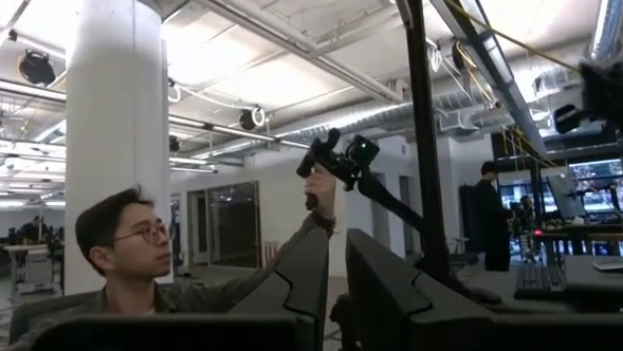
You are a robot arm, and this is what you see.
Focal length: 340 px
What distance is the point at <215, 269> from the camera at? Tell me briefly.
That's 5.63 metres.
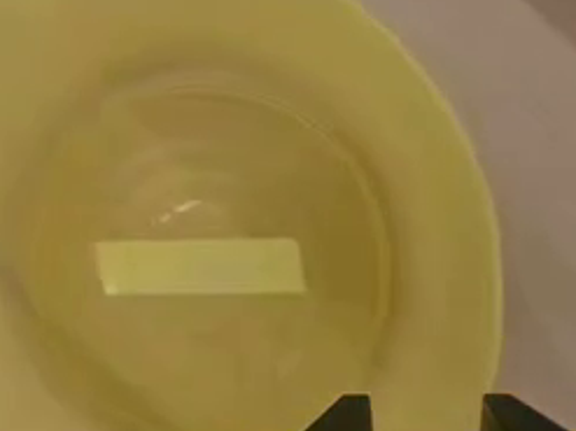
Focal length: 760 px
What distance is the point at <178, 36> from the camera at? Tell me briefly.
That's 0.17 metres.
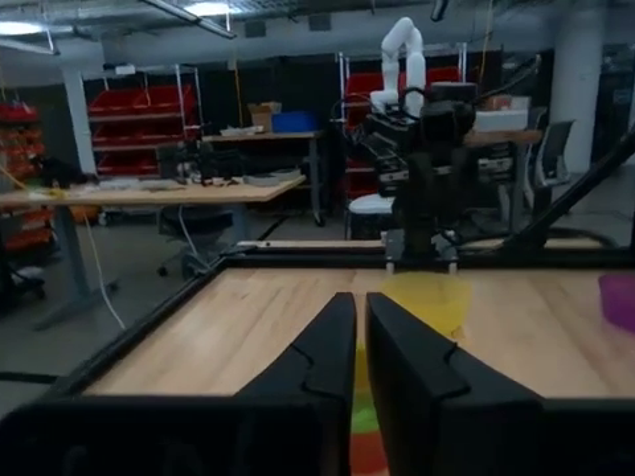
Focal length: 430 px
What distance is the point at <234, 94> from the camera at? Tell me briefly.
That's 4.91 metres.
